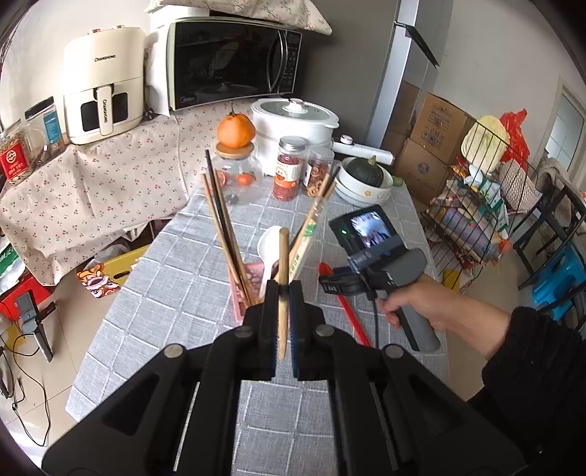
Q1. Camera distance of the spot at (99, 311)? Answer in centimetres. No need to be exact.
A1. about 48 cm

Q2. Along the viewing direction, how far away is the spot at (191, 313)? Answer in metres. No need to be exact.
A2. about 0.32 m

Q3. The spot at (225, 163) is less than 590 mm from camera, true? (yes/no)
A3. yes

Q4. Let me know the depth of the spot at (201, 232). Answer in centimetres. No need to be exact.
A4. about 44 cm

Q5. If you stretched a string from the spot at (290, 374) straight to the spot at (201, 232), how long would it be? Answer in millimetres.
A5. about 313 mm

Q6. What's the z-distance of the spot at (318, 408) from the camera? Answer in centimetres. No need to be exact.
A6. about 24 cm

